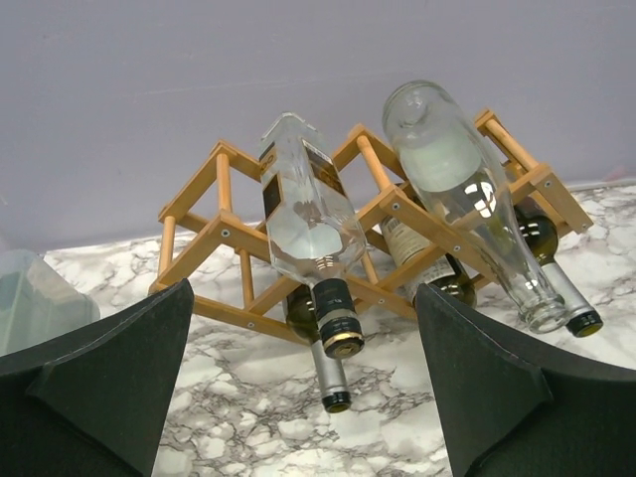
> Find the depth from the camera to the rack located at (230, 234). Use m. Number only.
0.332
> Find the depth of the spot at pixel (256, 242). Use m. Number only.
0.346
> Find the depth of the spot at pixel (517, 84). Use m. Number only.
0.575
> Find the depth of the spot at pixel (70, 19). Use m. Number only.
0.431
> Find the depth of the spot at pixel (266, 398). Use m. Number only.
0.462
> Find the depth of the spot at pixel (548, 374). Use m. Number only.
0.067
